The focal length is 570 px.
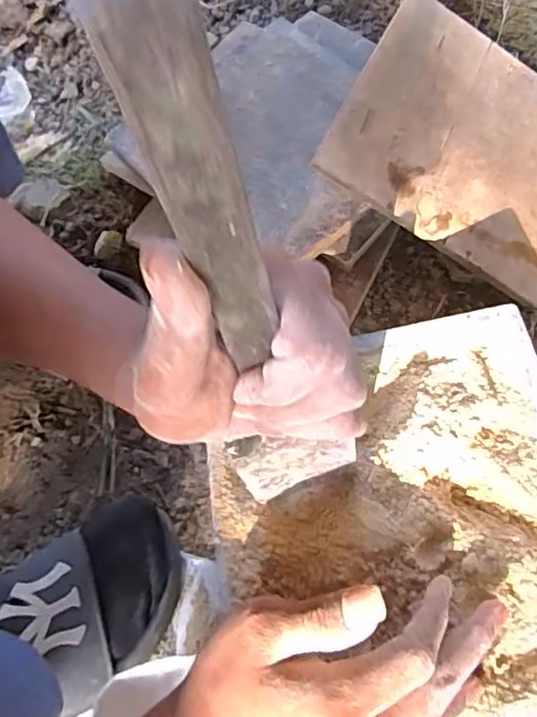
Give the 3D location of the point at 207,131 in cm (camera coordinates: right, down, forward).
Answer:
(-1.3, -4.9, 11.6)

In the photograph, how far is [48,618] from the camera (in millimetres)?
448

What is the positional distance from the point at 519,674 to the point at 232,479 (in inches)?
7.63

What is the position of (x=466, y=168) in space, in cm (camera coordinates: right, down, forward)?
(19.0, -18.2, 50.4)

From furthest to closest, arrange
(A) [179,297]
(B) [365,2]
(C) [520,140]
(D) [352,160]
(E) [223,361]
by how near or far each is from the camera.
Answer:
1. (B) [365,2]
2. (C) [520,140]
3. (D) [352,160]
4. (E) [223,361]
5. (A) [179,297]

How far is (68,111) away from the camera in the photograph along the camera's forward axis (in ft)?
2.253

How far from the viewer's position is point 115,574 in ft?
1.578

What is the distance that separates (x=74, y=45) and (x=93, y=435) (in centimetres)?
51.4

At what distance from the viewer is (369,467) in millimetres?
373

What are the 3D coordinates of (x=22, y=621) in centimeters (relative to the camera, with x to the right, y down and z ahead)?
(-16.0, 16.7, 44.0)

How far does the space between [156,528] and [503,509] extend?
271 mm

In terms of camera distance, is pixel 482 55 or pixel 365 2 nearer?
pixel 482 55

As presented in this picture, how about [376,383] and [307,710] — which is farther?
[376,383]

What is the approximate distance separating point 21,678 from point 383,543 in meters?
0.223

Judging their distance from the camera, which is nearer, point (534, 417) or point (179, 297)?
point (179, 297)

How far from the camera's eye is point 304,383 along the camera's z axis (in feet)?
0.653

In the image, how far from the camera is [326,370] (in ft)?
0.637

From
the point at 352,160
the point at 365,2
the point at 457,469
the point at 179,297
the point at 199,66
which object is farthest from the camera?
the point at 365,2

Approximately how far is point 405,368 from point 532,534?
125 millimetres

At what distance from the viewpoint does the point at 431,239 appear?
49.2 cm

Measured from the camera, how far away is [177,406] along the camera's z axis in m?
0.199

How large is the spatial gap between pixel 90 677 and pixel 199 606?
0.272ft

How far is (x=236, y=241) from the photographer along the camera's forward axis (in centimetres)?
15.0
